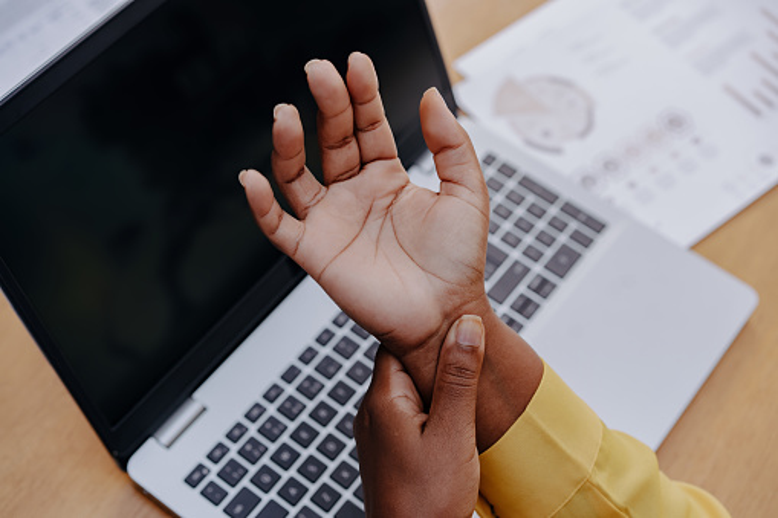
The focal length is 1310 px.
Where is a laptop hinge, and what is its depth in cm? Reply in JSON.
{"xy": [179, 422], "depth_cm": 83.9}
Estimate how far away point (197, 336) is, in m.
0.85
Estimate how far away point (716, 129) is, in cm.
104.3
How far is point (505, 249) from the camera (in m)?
0.93
